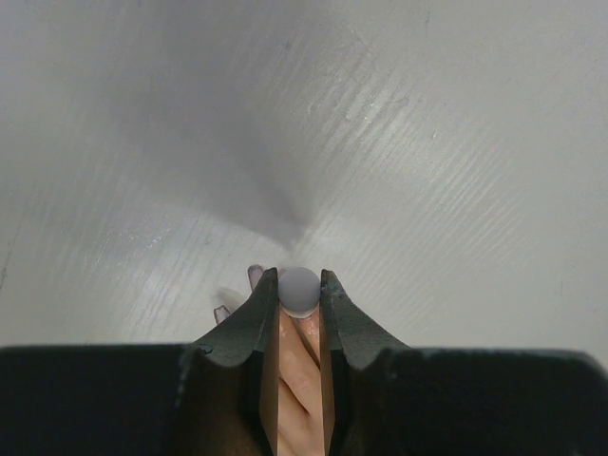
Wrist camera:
Depth to the spot at (42, 333), please. In centimetres, please.
~17.3 cm
Depth to the spot at (168, 49), please. In centimetres, please.
~12.0 cm
Depth to the spot at (258, 198), please. In centimetres, please.
~15.2 cm
Depth to the spot at (285, 150), please. In centimetres, please.
~14.3 cm
Depth to the spot at (537, 87), please. In centimetres, please.
~14.3 cm
